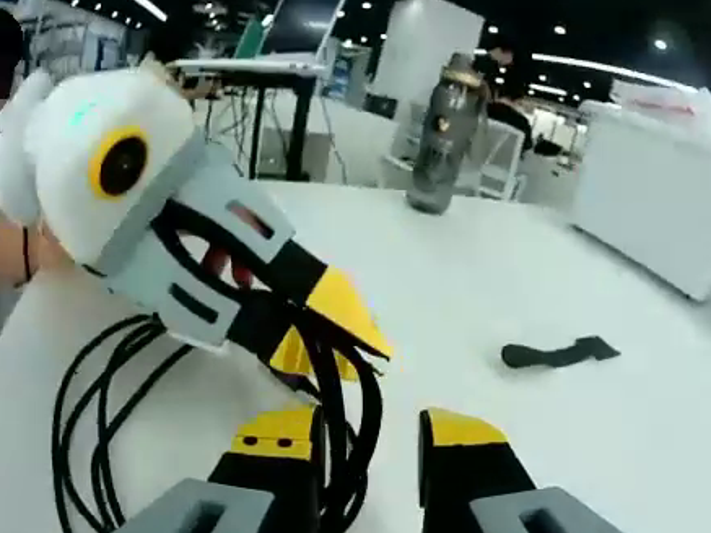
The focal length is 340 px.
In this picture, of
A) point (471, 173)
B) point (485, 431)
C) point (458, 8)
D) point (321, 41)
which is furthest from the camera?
point (458, 8)

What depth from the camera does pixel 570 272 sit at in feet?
1.323

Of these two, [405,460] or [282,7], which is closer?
[405,460]

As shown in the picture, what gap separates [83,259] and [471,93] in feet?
1.604

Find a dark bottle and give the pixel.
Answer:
(433, 161)

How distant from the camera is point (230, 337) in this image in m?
0.136

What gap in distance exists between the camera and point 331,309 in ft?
0.472

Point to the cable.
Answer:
[104, 429]

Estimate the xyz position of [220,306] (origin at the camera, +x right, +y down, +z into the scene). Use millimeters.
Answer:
(-57, 17, 136)

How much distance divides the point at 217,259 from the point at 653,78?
18.350 feet

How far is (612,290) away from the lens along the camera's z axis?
376 mm

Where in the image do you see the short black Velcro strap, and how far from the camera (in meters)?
[555,358], 0.233 meters

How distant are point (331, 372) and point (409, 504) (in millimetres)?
76

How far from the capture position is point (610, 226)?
1.748 feet

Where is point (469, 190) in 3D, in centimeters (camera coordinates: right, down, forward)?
(60.7, -40.2, 173.8)

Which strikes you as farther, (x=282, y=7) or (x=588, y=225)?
(x=282, y=7)

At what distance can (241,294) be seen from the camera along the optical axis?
14.1 cm

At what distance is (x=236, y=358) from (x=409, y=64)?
473.4 cm

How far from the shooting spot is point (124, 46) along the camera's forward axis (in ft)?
13.254

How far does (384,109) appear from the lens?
4.290m
